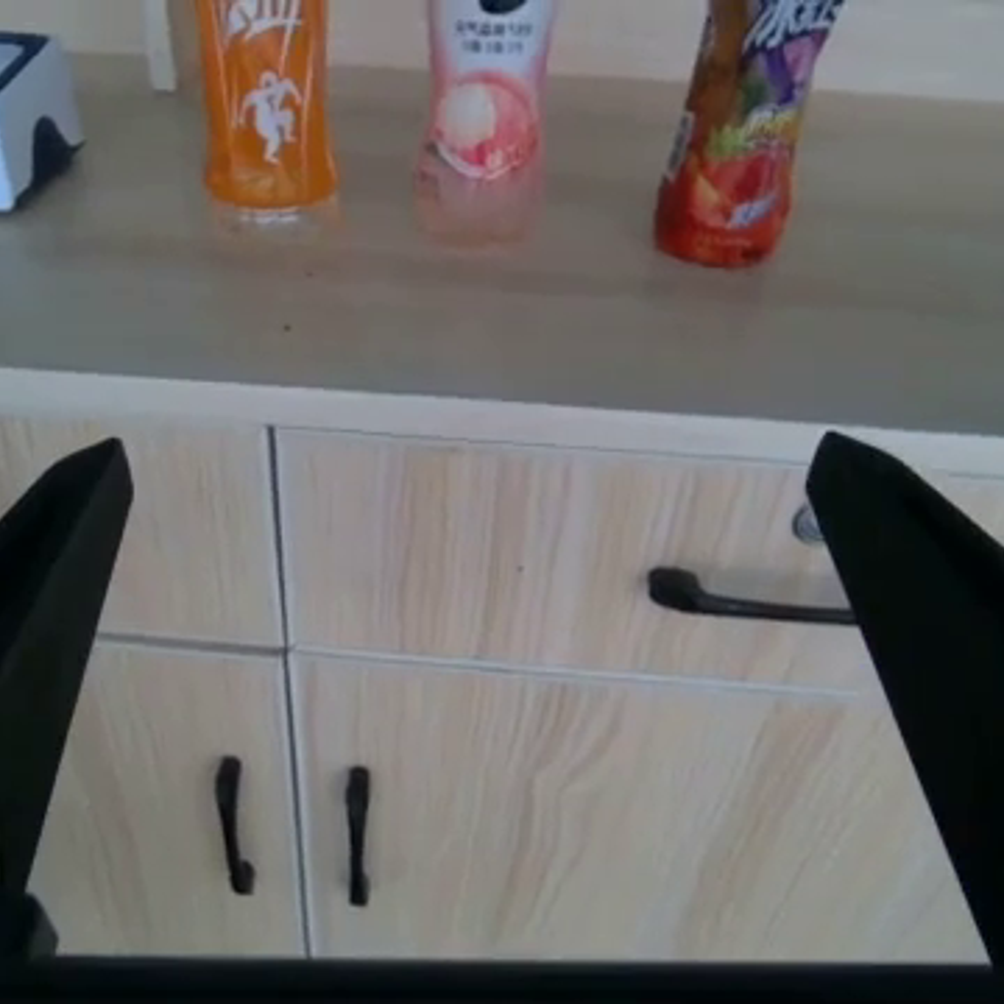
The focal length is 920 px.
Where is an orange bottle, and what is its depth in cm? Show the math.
Pixel: (274, 171)
Opposite edges: (206, 112), (323, 106)
Apparent size = √((323 - 206)² + (112 - 106)²) = 117 px
True size ≈ 5.6 cm
Distance from the camera = focal length · true size / apparent size = 920 · 5.6 / 117 = 44.0 cm
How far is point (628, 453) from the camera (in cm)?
35.8
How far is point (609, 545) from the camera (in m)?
0.39
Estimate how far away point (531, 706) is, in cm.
46.7
